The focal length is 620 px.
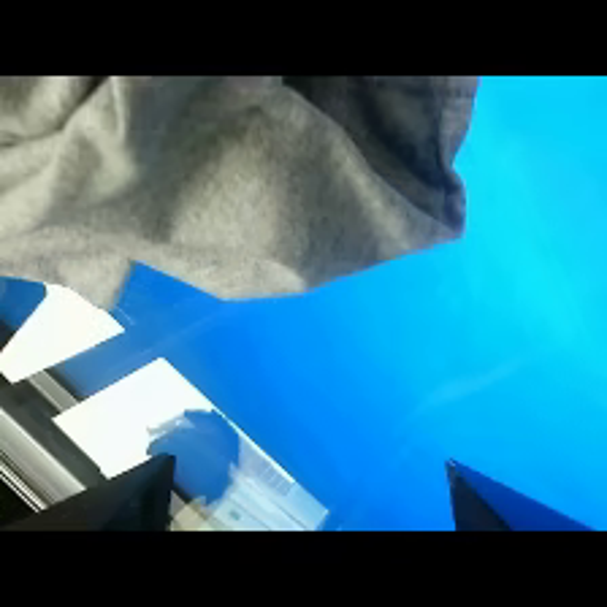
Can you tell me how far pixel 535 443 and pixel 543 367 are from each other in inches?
1.16

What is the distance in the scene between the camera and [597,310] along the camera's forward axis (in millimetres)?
187

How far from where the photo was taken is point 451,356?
21.4 centimetres

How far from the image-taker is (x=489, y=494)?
5.38 inches

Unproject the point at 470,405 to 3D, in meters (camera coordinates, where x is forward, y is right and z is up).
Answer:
(0.218, 0.072, -0.024)

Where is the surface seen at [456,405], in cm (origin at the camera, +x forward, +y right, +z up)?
(22.0, 6.8, -2.4)

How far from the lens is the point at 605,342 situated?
19.0 cm

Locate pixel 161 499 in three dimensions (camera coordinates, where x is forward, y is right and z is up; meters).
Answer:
(0.155, -0.025, -0.041)

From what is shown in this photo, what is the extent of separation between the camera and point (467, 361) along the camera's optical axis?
0.695 feet

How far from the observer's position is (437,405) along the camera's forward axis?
0.734 feet

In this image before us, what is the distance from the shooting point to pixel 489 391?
213 millimetres

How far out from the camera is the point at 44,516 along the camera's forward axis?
0.119 metres

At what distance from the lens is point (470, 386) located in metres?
0.215
